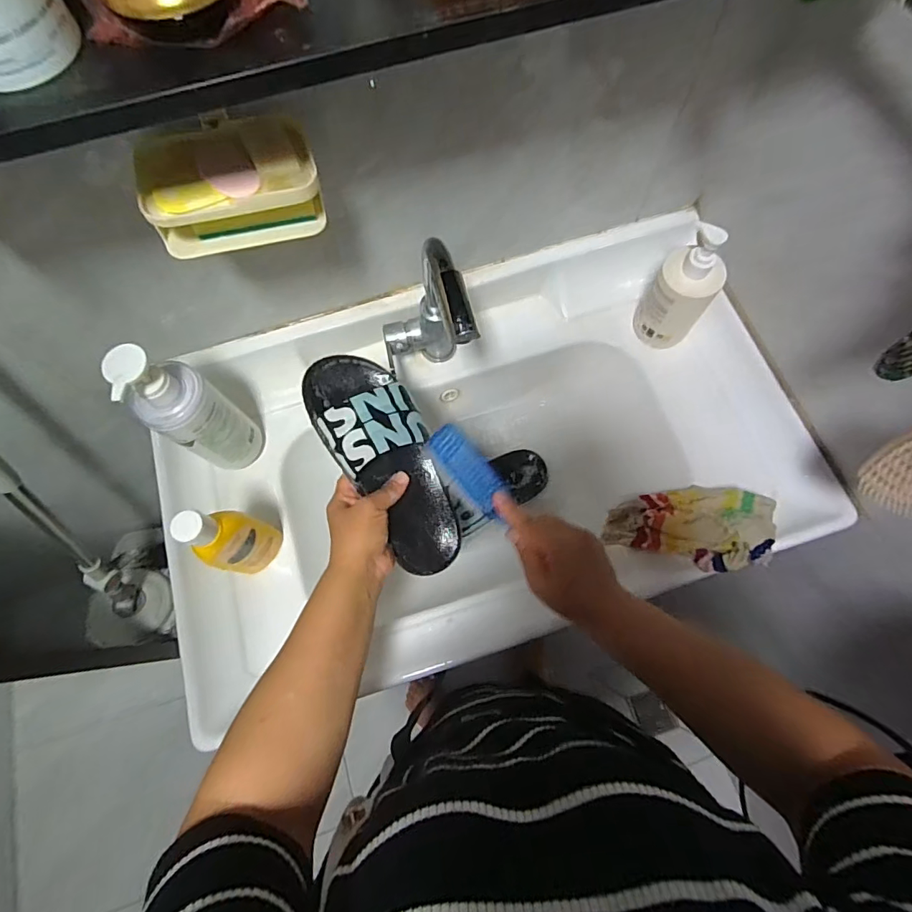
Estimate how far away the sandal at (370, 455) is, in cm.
49.1
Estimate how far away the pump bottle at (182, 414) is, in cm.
56.6
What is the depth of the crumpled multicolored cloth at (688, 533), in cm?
60.3
